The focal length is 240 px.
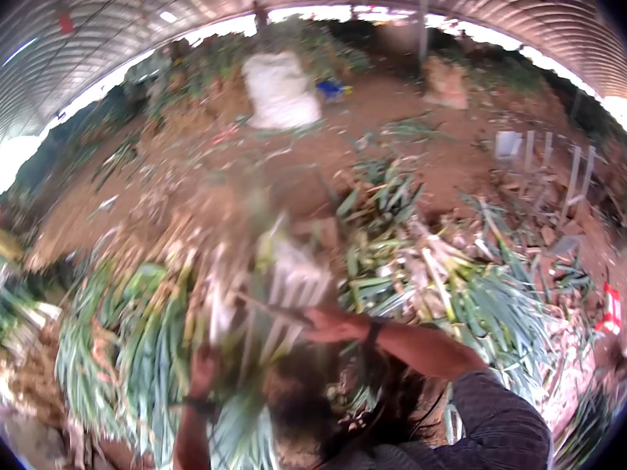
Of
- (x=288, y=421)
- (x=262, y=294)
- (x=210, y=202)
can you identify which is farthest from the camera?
(x=210, y=202)

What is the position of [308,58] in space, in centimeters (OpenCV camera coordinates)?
(-2.9, -170.2, 187.2)

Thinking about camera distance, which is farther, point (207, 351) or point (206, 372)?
point (207, 351)

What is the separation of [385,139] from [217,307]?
1.572 metres

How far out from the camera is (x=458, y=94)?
187.6 centimetres

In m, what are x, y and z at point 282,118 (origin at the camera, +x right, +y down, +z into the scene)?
(-0.236, -0.915, 1.720)

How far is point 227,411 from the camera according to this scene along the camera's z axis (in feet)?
1.417

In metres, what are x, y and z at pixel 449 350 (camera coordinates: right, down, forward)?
(0.229, 0.194, 0.321)

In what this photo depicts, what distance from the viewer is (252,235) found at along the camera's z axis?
754 millimetres

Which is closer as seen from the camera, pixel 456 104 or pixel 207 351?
pixel 207 351

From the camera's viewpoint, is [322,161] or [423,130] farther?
[423,130]

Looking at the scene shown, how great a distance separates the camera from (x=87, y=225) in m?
1.438

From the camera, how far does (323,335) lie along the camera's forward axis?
0.449m

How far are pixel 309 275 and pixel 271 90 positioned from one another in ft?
4.482

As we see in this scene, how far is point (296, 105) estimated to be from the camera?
5.703 feet

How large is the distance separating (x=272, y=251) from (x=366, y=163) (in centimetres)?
95.6

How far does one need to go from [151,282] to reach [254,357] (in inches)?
16.11

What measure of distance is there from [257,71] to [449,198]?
1.500 meters

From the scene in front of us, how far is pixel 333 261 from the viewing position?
73.3 centimetres

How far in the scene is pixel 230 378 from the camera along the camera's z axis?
55.2cm

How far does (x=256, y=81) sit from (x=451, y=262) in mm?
1619

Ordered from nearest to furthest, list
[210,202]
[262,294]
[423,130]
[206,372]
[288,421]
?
[288,421], [206,372], [262,294], [210,202], [423,130]

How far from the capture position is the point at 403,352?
1.248ft
